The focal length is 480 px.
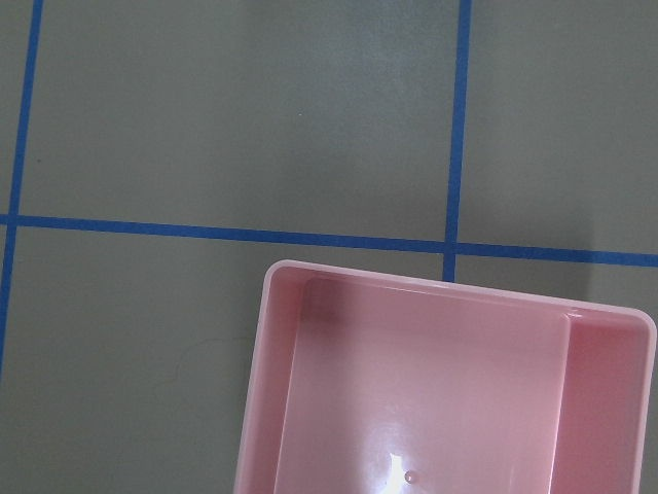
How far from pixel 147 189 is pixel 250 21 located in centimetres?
18.1

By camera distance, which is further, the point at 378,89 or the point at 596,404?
the point at 378,89

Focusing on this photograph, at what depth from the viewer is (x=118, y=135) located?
1.454 ft

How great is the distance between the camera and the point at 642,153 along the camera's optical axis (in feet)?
1.29

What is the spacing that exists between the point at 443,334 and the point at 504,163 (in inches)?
6.08

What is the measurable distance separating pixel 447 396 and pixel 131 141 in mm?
363

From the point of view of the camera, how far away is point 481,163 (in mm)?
406

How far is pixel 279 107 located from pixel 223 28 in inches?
3.64

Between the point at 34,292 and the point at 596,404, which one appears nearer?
the point at 596,404

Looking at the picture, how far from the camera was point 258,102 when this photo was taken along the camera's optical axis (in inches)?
16.93

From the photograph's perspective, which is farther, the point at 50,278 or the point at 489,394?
the point at 50,278

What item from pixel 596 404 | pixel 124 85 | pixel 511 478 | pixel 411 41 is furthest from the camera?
pixel 124 85

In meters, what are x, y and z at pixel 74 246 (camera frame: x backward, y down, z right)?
(-0.442, 0.001, -0.238)

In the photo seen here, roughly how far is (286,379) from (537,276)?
0.743ft

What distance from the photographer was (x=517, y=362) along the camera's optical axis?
0.39m

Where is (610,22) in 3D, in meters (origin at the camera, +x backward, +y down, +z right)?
(-0.401, -0.189, 0.237)

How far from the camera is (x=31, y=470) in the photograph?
17.14 inches

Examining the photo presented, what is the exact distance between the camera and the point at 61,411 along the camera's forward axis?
43.5 centimetres

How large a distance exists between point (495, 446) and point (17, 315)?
1.454ft

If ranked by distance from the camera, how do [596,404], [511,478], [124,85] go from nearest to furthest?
[596,404] < [511,478] < [124,85]

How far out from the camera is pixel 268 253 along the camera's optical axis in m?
0.42

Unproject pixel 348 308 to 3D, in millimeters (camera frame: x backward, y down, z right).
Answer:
(-409, 54, 15)

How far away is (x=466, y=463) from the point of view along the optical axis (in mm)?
392
